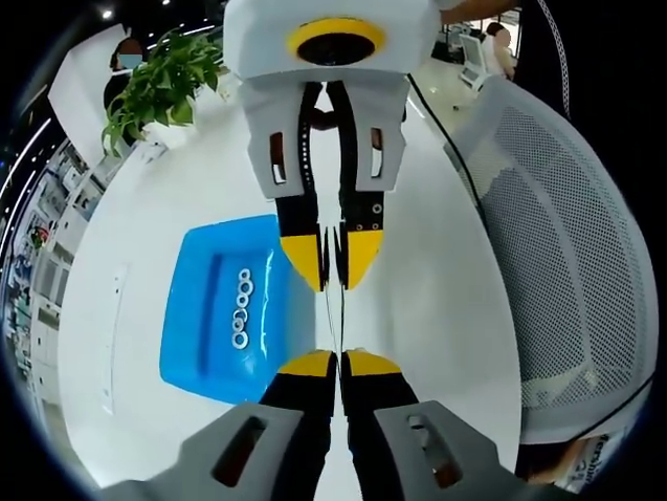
- what's the real distance the spot at pixel x=447, y=370 to the spot at pixel x=324, y=219
In centimetres, please.
- about 20.8cm
- Of the two, the spot at pixel x=447, y=370 and the spot at pixel x=215, y=155, which is closest to the camera?
- the spot at pixel x=447, y=370
- Camera-wise, the spot at pixel x=222, y=398 or the spot at pixel x=218, y=138, which is closer?
- the spot at pixel x=222, y=398
- Let me know the depth of the spot at pixel x=467, y=391. In centimetres, please.
- about 14.3cm
- between the spot at pixel x=324, y=219 and the spot at pixel x=269, y=81 which is further from camera
- the spot at pixel x=324, y=219
